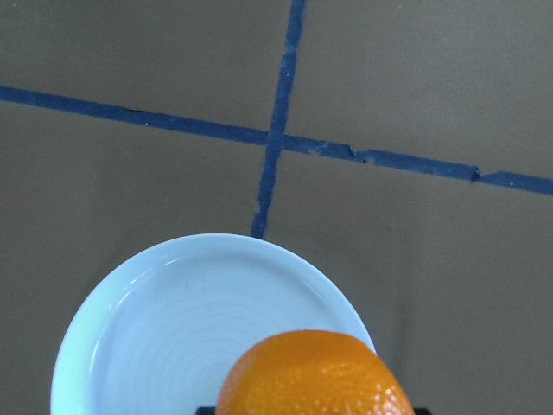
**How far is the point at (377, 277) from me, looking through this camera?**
Around 25.4 cm.

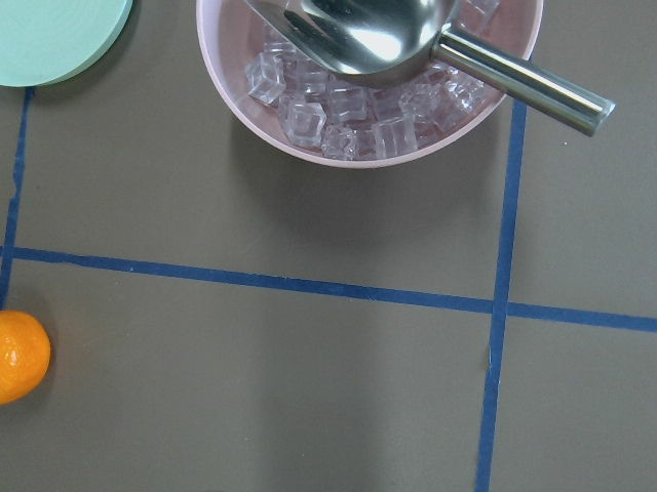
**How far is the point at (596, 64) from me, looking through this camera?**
Around 34.7 cm.

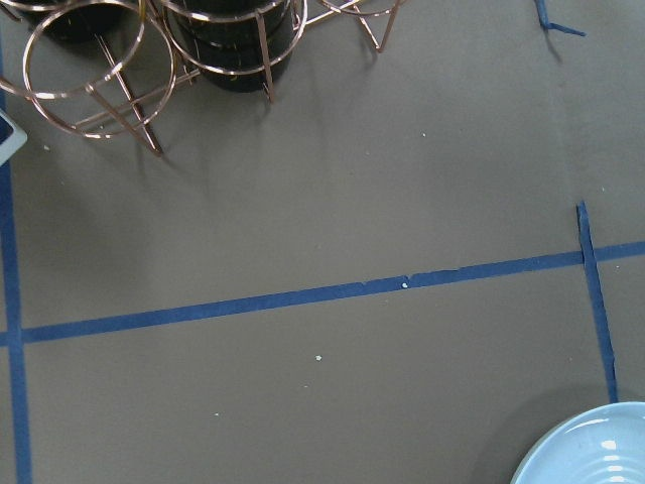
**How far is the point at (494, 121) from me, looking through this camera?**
Around 35.0 cm.

